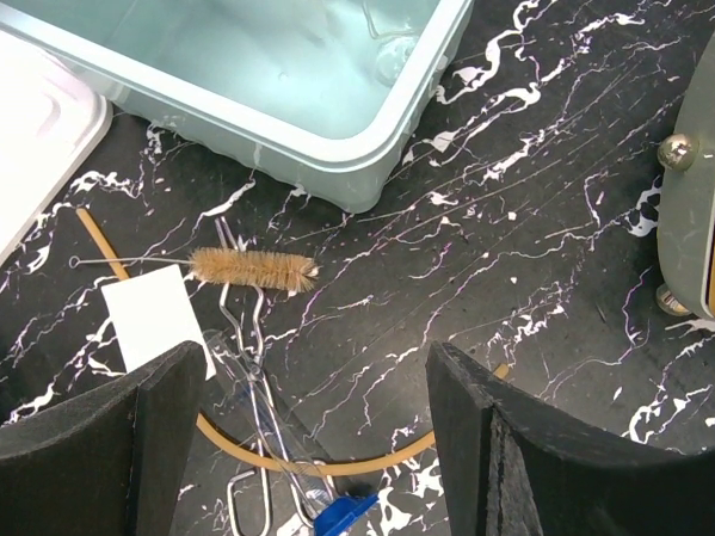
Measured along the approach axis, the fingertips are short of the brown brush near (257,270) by 17.2cm.
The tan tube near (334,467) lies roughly 22.8cm from the fingertips.
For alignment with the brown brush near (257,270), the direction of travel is left.
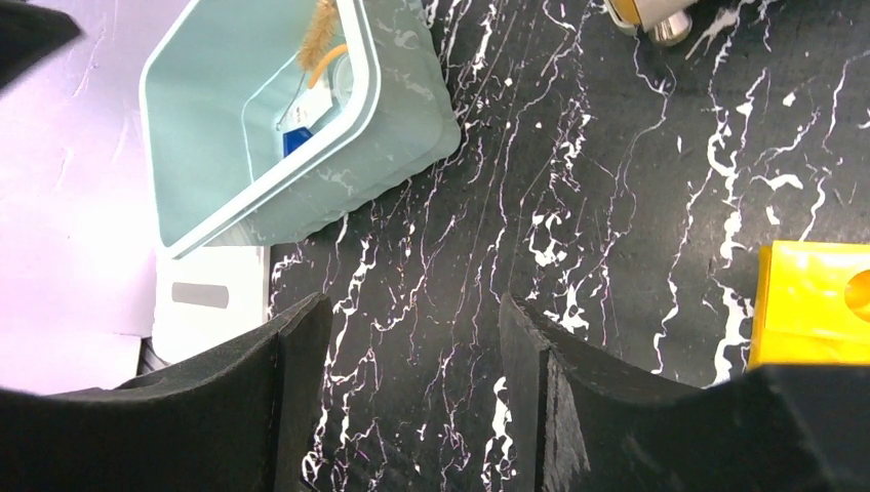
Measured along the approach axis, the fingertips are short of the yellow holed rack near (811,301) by 1.4cm.
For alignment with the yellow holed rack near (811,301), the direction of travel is right.
